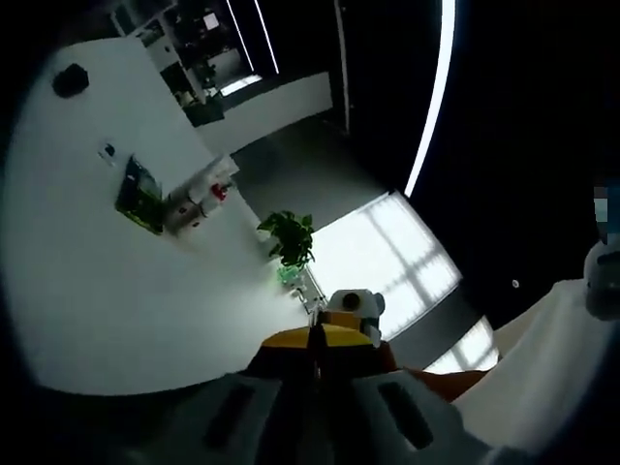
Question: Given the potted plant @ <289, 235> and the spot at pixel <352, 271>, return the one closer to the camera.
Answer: The potted plant @ <289, 235>.

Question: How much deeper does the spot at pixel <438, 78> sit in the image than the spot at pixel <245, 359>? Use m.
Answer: 0.709m.

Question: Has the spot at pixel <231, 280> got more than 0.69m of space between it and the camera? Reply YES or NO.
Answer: NO.

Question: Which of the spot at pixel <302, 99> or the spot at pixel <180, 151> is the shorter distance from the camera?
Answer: The spot at pixel <180, 151>.

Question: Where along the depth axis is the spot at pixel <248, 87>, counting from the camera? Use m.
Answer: 2.430m.

